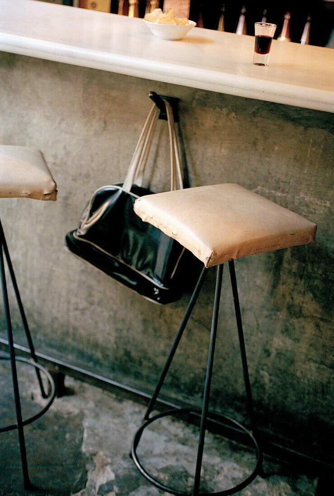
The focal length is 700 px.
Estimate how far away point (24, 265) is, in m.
2.236
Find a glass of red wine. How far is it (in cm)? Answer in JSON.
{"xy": [263, 42], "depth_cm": 168.9}
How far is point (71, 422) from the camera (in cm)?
205.5
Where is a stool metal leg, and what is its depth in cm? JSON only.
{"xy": [176, 341], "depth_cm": 181.8}
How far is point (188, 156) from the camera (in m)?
1.912
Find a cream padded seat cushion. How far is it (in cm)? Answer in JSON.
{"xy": [223, 221], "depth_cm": 151.2}
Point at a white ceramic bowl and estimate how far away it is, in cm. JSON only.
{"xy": [169, 29], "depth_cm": 197.4}
